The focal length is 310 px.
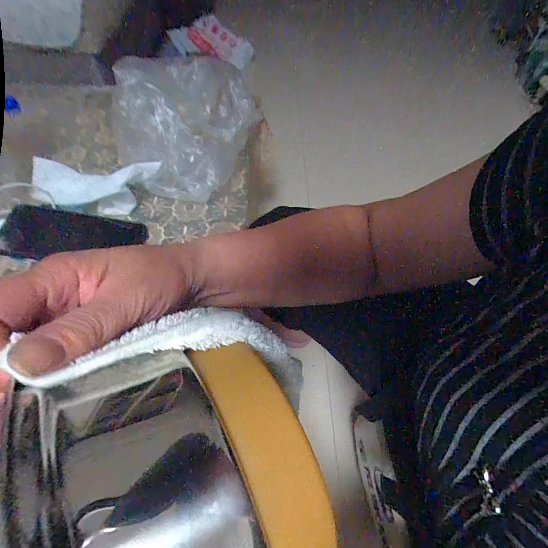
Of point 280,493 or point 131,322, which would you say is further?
point 131,322

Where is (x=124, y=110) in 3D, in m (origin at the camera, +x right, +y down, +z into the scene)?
(-0.216, -0.235, 0.446)

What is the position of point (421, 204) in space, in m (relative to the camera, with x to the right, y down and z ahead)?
(0.133, -0.062, 0.279)

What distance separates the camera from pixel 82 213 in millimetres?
419

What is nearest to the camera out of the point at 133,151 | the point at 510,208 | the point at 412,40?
the point at 510,208

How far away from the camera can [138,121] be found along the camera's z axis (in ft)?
1.47

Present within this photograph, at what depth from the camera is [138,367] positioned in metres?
0.13

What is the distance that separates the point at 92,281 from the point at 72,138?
542 mm

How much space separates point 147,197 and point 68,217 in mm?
110

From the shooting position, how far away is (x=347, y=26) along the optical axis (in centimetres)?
25.8

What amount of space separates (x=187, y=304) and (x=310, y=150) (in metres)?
0.61

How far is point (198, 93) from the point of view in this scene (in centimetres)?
52.8

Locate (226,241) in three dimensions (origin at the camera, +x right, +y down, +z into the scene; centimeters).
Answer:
(-3.6, -2.5, 23.6)

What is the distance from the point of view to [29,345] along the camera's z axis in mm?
117

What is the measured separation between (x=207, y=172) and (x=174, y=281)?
0.30 meters

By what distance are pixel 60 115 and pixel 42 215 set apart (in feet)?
1.00

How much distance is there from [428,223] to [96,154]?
54.0 centimetres

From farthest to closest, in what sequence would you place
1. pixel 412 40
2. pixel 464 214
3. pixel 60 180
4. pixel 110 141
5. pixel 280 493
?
pixel 110 141 → pixel 60 180 → pixel 412 40 → pixel 464 214 → pixel 280 493

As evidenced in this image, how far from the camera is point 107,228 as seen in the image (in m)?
0.43

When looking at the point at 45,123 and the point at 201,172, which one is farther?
the point at 45,123

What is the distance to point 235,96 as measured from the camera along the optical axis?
48.2 cm

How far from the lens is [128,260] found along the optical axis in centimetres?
17.1

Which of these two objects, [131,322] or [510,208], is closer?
[131,322]
